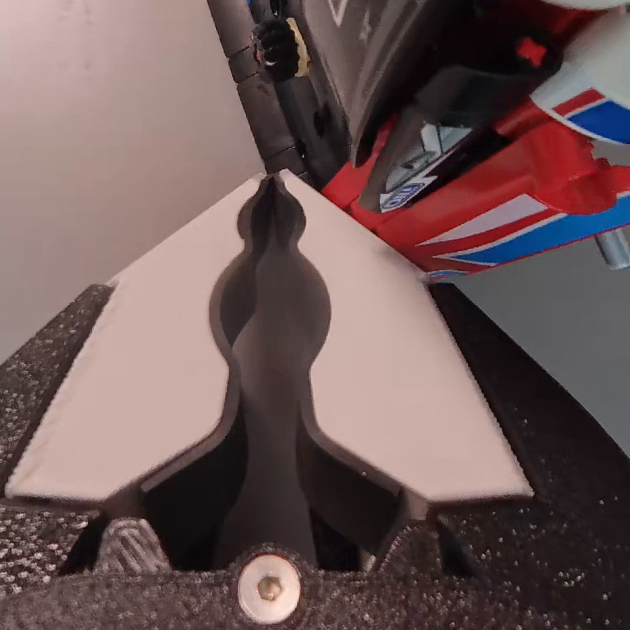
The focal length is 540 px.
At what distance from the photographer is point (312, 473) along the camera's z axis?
80mm

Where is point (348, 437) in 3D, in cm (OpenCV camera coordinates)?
(0.4, 1.5, 7.4)

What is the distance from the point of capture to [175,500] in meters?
0.073

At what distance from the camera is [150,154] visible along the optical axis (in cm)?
14.5

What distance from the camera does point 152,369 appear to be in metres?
0.081

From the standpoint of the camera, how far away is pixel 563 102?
6.2 cm

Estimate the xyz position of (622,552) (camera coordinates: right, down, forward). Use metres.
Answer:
(0.033, 0.025, 0.065)

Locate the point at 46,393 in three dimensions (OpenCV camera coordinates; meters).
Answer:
(-0.038, 0.010, 0.076)

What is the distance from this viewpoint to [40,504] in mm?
65

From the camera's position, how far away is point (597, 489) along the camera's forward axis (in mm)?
71

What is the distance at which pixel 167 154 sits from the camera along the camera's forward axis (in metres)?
0.146

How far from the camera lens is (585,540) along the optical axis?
0.217 feet
